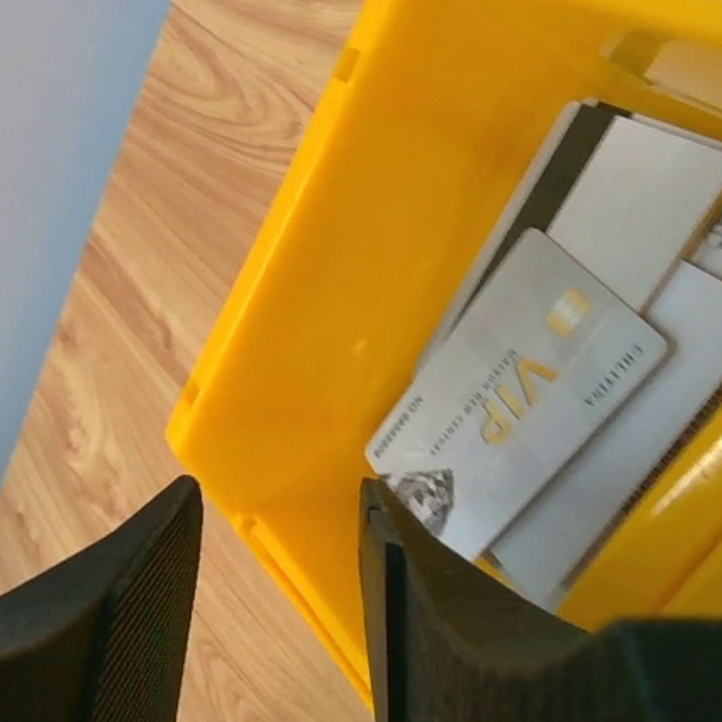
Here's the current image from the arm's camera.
Input: Suppose a robot must pull the beige-gold card @ (x=548, y=355), not push it, so it lines up with the image centre. Which side of the beige-gold card @ (x=548, y=355) should the gripper hold, right or left?
Output: left
Input: If I push the beige-gold card @ (x=548, y=355) from its right side, will it move toward the centre or away from the centre of the photo?
Output: toward the centre
